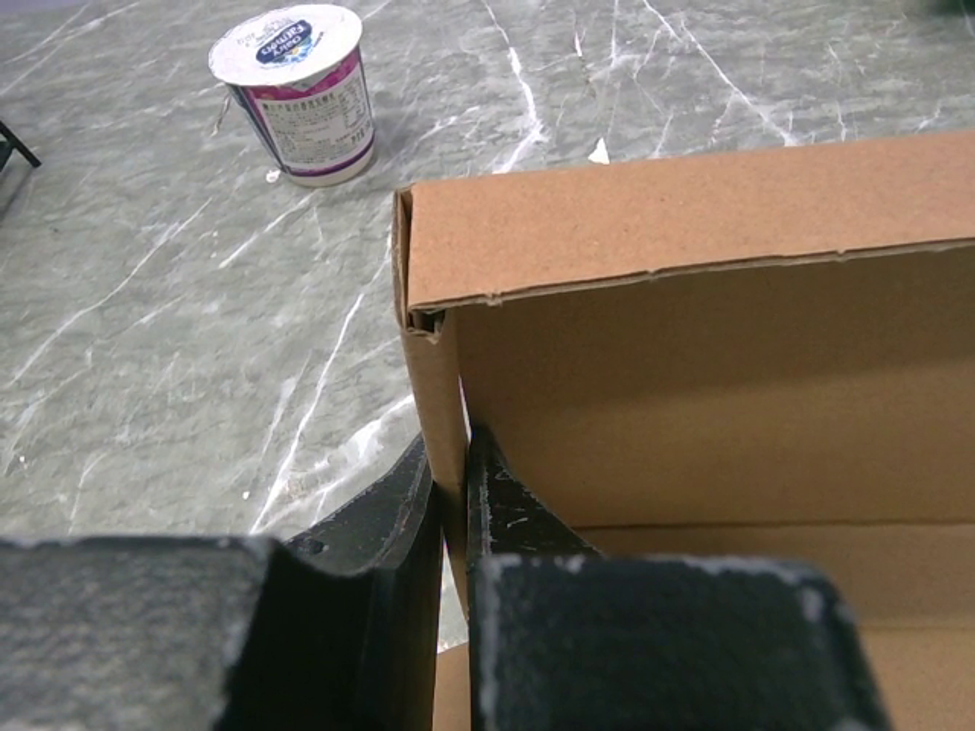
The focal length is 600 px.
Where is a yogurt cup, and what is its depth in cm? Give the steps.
Position in the image: (290, 64)
Endpoints: (240, 103), (365, 89)
Apparent size = √((365 − 240)² + (103 − 89)²) = 126 px
True size ≈ 5.8 cm
Distance from the camera = focal length × true size / apparent size = 600 × 5.8 / 126 = 27.6 cm
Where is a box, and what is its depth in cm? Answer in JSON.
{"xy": [712, 351], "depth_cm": 12.5}
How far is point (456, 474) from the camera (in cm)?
10.9
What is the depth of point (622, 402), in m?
0.139
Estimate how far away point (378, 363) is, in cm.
24.5
